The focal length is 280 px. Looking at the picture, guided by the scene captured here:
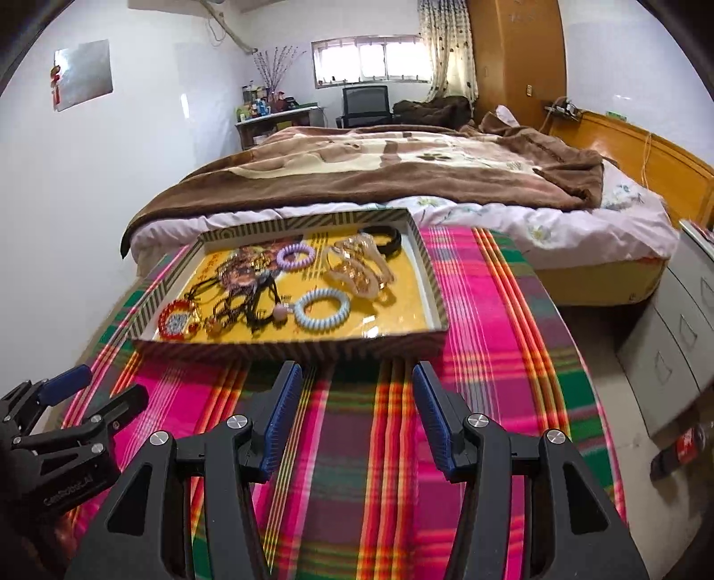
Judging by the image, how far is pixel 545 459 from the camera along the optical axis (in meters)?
0.054

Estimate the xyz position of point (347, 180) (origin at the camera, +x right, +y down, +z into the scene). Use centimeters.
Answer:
(-2.2, -33.6, 72.2)

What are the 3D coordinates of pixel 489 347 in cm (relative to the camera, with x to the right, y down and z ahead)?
(12.0, 4.3, 22.1)

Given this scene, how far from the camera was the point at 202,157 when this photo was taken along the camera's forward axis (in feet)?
5.419

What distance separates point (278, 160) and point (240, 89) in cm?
205.0

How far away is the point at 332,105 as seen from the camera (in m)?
2.185

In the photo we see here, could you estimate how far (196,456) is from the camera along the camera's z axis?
62 mm

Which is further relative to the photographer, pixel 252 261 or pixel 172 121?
pixel 172 121

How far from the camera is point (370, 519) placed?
13.0cm

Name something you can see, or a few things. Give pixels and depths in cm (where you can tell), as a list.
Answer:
- black band [383, 238]
- purple coil hair tie [296, 256]
- plaid tablecloth [491, 335]: 23.2 cm
- red bead bracelet [176, 318]
- striped cardboard tray [294, 348]: 20.9 cm
- blue coil hair tie [321, 308]

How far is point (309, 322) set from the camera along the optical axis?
250 mm

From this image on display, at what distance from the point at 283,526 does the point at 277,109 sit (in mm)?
2887

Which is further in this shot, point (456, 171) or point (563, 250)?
point (456, 171)

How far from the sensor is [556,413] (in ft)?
0.529

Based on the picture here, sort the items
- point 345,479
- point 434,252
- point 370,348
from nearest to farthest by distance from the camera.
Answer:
point 345,479 < point 370,348 < point 434,252

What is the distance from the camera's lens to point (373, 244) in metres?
0.271

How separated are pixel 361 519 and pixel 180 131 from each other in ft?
7.052

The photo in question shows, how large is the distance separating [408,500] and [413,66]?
2.996 meters
